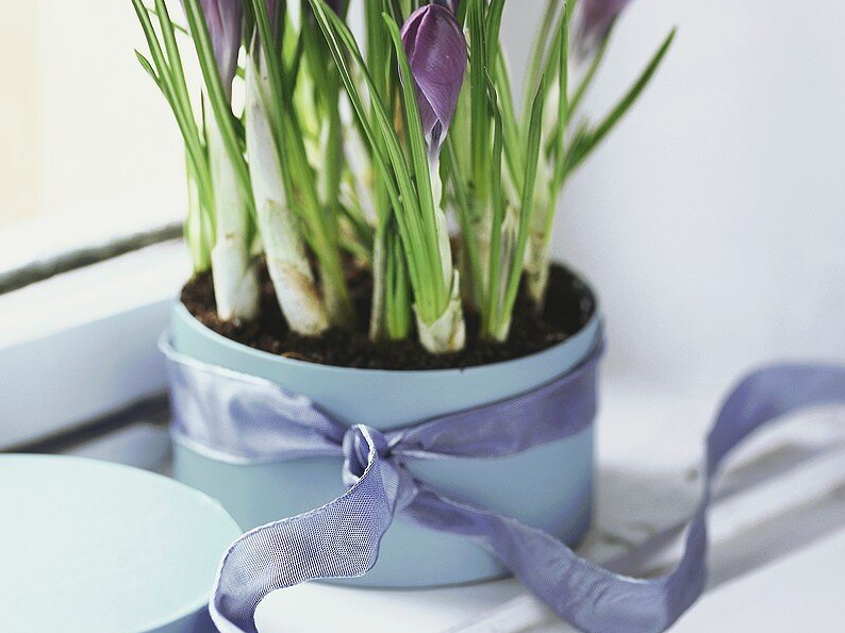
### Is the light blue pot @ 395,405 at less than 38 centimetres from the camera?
No.

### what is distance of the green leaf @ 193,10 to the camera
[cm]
60.0 centimetres.

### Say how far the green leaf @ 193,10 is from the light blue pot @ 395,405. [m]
0.127 metres.

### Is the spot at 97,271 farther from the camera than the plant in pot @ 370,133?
Yes.

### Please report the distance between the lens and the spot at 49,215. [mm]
722 millimetres.

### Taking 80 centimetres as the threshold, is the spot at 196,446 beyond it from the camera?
No.

